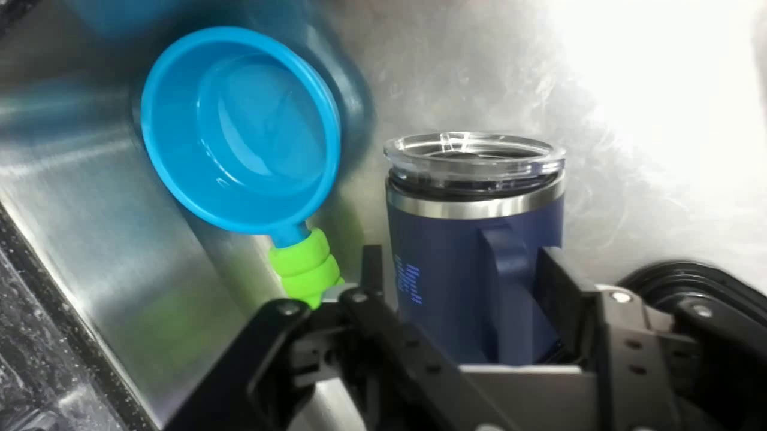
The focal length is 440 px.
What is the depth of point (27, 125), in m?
0.210
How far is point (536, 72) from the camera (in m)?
0.248
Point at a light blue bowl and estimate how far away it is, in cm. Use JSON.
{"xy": [241, 127], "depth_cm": 29.5}
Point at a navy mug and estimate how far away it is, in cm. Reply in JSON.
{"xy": [475, 183], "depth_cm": 17.3}
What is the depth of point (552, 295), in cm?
15.5
